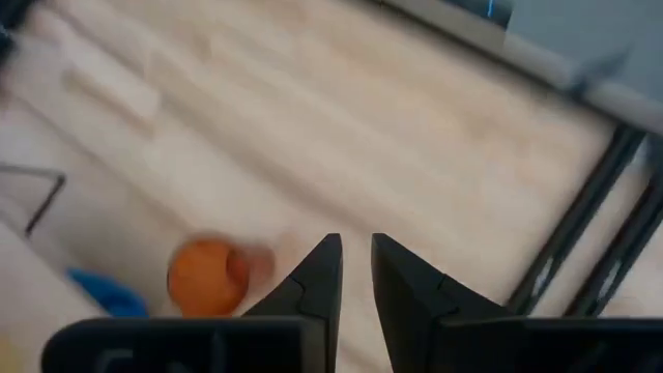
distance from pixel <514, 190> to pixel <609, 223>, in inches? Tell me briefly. The distance is about 4.2 inches.
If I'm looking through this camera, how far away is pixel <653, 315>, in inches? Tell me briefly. 14.2 inches.
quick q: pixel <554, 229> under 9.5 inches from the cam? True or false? false
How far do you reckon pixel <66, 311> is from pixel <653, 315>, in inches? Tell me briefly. About 24.0 inches.
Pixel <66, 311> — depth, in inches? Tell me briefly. 12.7 inches.
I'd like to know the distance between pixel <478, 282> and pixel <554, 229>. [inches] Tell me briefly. I'd say 4.3 inches.
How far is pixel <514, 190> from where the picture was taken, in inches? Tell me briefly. I'd say 16.0 inches.
